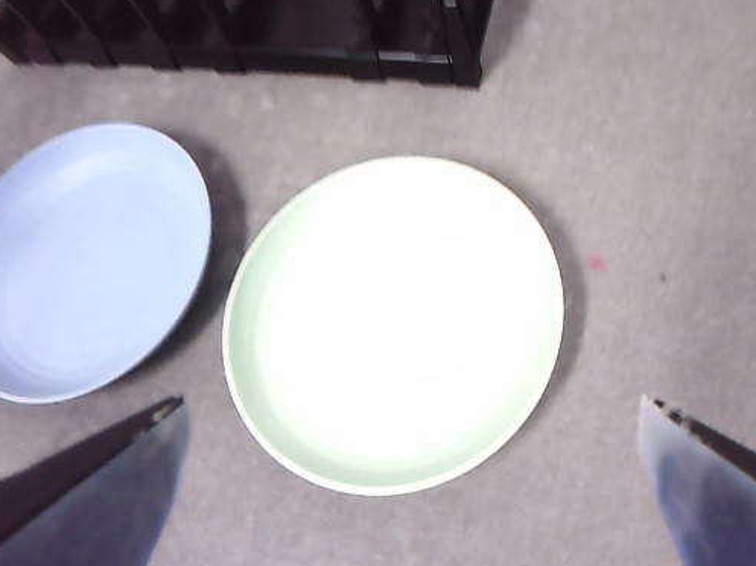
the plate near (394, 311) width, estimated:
20 cm.
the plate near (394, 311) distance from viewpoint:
42 cm.
